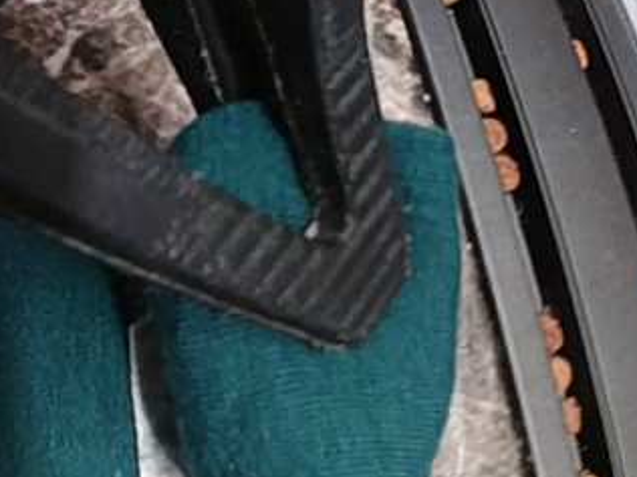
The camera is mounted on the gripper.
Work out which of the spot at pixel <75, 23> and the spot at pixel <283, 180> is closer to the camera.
the spot at pixel <283, 180>
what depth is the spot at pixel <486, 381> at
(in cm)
~12.3 cm
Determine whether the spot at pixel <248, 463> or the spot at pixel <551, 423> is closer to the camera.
the spot at pixel <248, 463>
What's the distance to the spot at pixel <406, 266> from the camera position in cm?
~9.0 cm
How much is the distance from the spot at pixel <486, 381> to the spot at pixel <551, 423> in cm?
~1.6 cm
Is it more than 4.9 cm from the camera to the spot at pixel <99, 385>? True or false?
true
